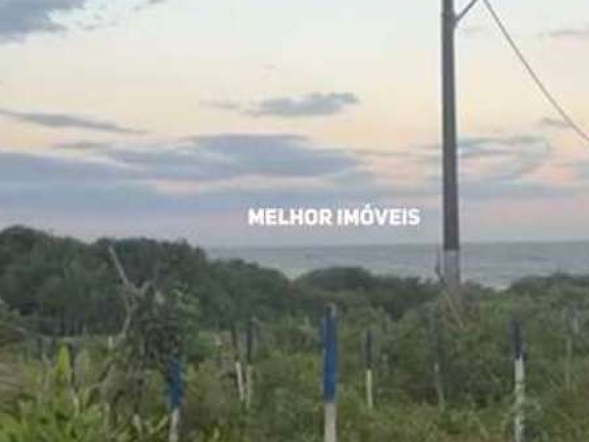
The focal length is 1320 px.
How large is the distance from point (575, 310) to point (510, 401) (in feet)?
41.0

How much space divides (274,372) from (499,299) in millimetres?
11284

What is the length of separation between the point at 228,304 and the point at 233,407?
548 inches

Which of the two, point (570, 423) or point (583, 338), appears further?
point (583, 338)

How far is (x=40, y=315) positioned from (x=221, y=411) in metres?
13.7

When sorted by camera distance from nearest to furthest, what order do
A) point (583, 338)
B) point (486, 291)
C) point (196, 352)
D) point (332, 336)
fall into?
point (332, 336) < point (196, 352) < point (583, 338) < point (486, 291)

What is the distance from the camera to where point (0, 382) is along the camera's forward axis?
951 centimetres

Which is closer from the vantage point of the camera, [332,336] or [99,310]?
[332,336]

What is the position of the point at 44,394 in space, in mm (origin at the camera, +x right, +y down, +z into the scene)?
(-793, 552, 4208)

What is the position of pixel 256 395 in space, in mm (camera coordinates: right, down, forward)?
(-341, 1586, 11944)

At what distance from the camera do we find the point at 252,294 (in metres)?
28.7

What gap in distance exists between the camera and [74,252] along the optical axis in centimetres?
2817

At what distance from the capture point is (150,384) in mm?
7708

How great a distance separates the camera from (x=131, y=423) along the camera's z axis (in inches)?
213

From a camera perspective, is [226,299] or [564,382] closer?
[564,382]

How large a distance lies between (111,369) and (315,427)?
17.7 feet

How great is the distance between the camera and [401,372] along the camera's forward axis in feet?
47.0

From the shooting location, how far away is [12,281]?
25.6 m

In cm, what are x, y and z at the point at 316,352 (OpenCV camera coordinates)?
(27, 162, 1618)

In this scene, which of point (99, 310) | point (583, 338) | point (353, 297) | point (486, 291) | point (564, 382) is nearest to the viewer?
point (564, 382)

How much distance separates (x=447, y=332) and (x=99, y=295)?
925cm

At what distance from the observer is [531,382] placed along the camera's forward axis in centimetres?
1423

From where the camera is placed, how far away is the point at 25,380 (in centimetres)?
733
